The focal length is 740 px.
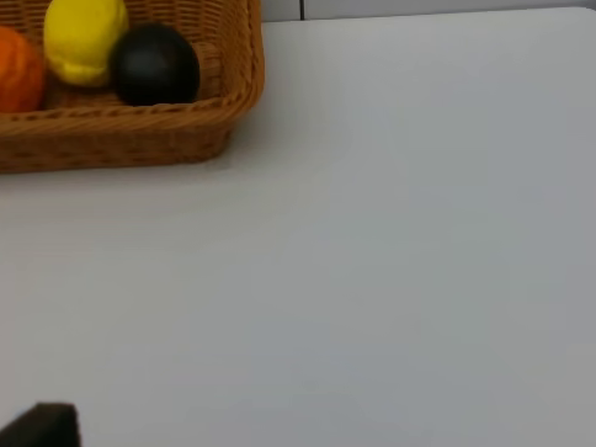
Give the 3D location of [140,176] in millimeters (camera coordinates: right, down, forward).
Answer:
(-111, -33, 532)

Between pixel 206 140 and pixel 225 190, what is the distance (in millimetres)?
36

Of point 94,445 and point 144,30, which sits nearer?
point 94,445

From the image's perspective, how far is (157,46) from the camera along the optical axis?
1.717 feet

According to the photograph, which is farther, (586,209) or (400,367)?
(586,209)

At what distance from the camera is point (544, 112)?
566 millimetres

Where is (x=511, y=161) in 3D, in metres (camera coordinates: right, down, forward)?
(0.153, -0.044, 0.529)

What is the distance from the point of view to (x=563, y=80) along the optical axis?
59.3cm

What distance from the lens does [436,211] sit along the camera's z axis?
49.7 centimetres

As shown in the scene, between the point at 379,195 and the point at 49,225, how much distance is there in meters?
0.221

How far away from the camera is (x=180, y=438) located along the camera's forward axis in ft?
1.277

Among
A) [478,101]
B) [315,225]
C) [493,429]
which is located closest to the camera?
[493,429]

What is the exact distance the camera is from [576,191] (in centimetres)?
50.6

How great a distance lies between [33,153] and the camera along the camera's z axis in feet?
1.667

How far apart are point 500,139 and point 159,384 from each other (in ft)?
0.994

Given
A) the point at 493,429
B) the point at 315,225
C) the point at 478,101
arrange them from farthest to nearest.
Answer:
the point at 478,101
the point at 315,225
the point at 493,429

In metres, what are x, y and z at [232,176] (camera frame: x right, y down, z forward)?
(-0.047, -0.033, 0.529)

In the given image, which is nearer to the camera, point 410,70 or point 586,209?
point 586,209

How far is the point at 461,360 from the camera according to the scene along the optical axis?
16.35 inches

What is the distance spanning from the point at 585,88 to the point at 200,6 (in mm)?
315

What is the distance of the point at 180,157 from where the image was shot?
0.530 meters

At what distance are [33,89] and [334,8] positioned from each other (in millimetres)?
265

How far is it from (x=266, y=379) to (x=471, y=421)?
113 millimetres
